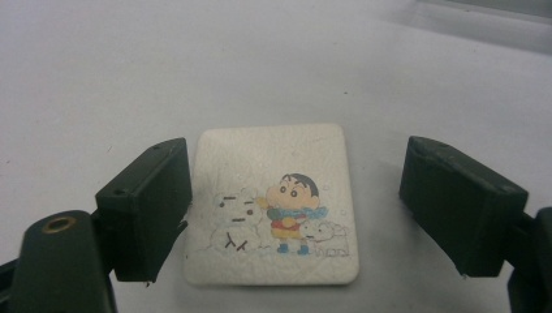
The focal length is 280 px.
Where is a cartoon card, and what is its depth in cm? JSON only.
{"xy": [271, 232], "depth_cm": 9.3}
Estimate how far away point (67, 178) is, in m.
0.115
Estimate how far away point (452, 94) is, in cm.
11.4
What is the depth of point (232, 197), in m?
0.100
